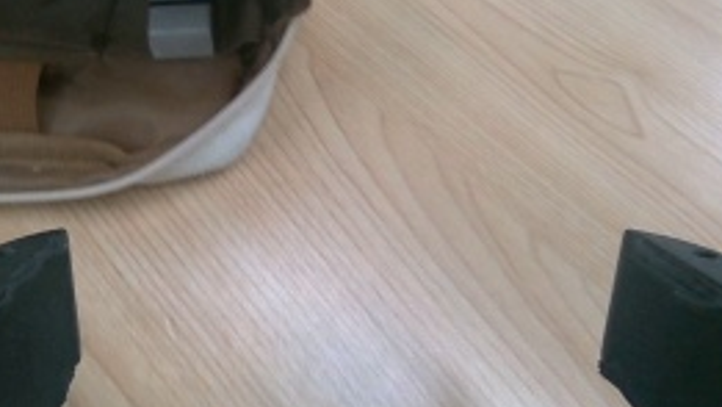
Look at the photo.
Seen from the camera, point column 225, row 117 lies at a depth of 6 inches.
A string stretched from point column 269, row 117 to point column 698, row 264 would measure 5 inches.
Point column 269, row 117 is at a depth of 7 inches.
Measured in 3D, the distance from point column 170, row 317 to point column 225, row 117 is 2 inches.
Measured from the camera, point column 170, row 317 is 6 inches away.
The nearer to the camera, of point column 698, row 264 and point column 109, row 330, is point column 698, row 264.
